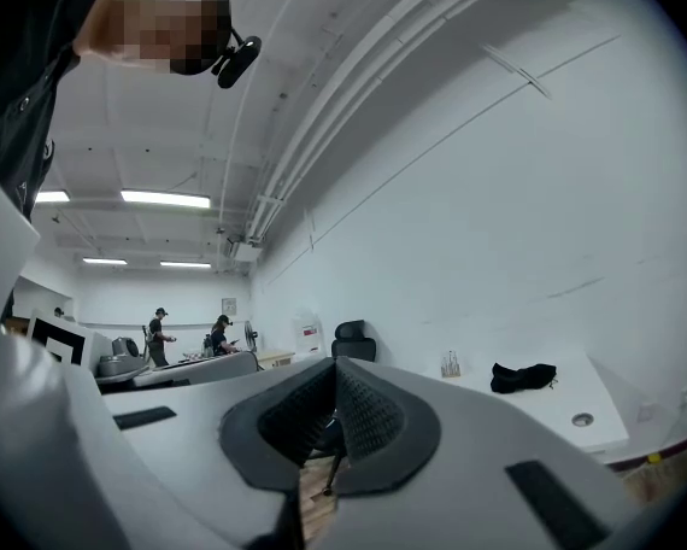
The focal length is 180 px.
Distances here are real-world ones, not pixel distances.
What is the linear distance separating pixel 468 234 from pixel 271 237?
146.07 inches

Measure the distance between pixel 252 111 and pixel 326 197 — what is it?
1585 mm

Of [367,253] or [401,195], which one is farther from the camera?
[367,253]

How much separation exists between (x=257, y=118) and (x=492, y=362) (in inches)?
134.48

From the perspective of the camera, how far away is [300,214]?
2654mm

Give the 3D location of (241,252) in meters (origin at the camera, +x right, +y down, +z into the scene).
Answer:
(-2.285, -0.491, 3.708)

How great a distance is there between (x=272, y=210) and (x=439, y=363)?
2.631 metres

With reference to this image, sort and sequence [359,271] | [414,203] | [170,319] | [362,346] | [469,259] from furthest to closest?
[170,319] > [359,271] > [362,346] > [414,203] > [469,259]

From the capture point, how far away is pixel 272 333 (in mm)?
3710

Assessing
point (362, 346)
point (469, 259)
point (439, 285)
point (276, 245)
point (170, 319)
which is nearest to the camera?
point (469, 259)

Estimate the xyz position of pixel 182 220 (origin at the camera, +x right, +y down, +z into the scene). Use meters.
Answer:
(-3.446, -1.157, 2.982)

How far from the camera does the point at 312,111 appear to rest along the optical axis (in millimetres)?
1180

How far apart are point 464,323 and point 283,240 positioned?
301.1 cm

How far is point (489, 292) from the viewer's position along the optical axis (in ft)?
2.749

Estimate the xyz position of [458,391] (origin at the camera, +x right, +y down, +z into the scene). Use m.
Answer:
(0.051, 0.052, 0.066)

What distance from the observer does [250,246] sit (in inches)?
140.09

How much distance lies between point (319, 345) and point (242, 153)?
3.008 m

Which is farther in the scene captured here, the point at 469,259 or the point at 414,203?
the point at 414,203

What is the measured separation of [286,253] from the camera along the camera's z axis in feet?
10.116

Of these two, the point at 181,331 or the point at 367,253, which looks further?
the point at 181,331

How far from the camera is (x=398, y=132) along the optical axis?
126.5 centimetres

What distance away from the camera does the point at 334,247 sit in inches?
77.10

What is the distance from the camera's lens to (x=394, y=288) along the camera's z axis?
134.2cm
